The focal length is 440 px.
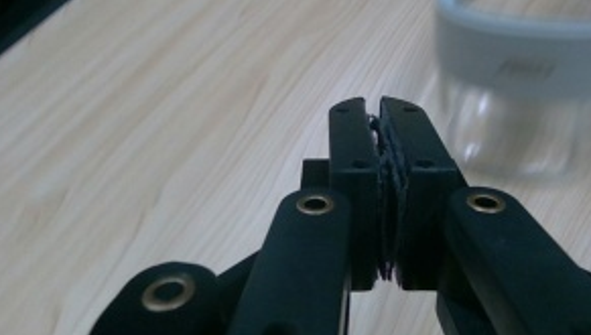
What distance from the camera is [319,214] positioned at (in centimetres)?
7.3

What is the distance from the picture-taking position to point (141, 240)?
0.265 meters

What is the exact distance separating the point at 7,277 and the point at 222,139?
5.80 inches

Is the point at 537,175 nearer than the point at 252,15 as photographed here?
Yes

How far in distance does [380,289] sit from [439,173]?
14.4 cm

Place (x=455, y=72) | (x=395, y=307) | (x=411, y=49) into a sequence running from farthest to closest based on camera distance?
(x=411, y=49)
(x=395, y=307)
(x=455, y=72)

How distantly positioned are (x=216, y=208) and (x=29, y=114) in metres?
0.193

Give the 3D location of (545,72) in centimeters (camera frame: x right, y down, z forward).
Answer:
(8.4, -3.2, 13.8)

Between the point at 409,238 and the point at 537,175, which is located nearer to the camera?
the point at 409,238

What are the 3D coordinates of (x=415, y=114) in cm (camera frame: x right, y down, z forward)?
(2.8, -1.2, 10.1)

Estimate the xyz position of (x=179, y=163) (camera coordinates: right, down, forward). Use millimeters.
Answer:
(-71, -3, 286)

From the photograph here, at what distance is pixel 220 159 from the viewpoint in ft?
0.914

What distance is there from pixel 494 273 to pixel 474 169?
0.180 metres

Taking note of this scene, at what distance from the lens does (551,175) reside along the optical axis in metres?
0.209

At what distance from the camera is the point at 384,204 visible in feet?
0.282

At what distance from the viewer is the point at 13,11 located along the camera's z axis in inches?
68.79

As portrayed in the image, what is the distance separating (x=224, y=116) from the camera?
29.5cm

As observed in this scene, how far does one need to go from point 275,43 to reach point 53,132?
0.566 ft

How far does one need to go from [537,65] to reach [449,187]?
8.7cm

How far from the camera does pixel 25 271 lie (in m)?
0.279

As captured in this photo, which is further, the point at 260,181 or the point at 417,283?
the point at 260,181

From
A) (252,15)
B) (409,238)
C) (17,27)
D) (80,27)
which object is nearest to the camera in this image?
(409,238)

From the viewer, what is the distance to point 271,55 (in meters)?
0.312
